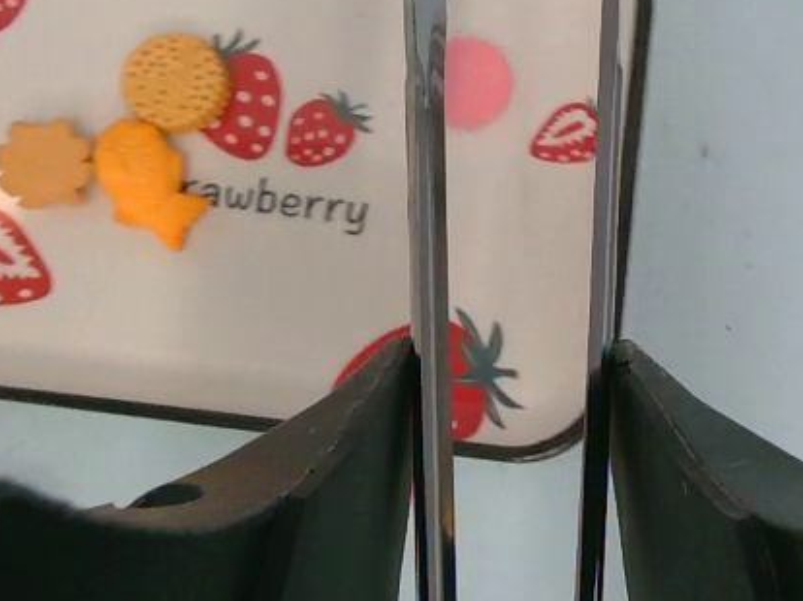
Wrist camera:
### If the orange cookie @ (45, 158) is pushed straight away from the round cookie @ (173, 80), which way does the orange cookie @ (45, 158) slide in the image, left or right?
left

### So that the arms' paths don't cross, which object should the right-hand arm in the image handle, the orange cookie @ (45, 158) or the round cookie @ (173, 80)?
the round cookie

